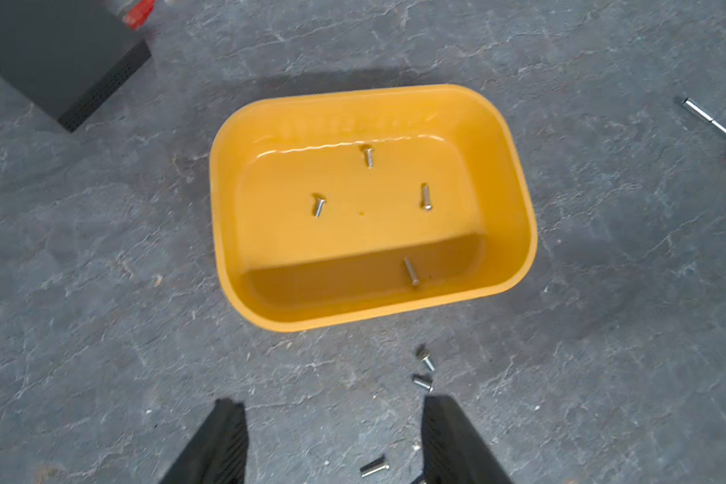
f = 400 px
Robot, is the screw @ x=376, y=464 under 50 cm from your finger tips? yes
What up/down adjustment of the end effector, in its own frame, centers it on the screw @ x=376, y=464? down: 22.3 cm
